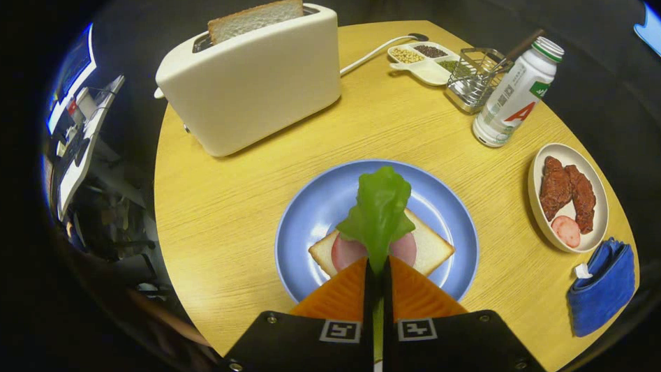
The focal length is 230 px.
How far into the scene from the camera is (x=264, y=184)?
0.277 metres

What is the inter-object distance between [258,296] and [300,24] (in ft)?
1.081

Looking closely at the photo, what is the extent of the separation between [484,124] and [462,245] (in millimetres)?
199

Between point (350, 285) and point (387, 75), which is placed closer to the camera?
point (350, 285)

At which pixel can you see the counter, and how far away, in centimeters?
[223, 203], 26.9 centimeters

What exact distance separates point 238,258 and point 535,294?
14.79 inches

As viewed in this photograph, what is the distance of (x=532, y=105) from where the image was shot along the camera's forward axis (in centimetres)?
17.5

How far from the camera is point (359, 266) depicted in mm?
132

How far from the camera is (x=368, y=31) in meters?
0.461

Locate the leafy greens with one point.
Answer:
[379,210]

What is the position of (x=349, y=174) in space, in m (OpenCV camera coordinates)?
(0.020, -0.014, 0.250)

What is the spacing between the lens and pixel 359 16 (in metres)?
0.679

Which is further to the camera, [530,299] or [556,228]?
[556,228]

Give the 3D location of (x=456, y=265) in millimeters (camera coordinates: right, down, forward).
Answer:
(126, 100, 200)

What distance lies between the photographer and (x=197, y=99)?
195mm

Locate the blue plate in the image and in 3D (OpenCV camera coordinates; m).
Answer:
[314,210], at (-0.018, 0.030, 0.244)

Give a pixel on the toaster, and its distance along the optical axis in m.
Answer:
(251, 84), 0.220 m

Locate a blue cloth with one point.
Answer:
(602, 288)

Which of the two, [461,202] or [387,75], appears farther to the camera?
[387,75]

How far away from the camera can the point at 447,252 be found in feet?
0.653

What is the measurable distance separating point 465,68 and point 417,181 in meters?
0.244

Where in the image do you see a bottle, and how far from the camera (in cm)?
(516, 93), 17.7 cm

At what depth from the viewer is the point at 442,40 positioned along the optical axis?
441 mm
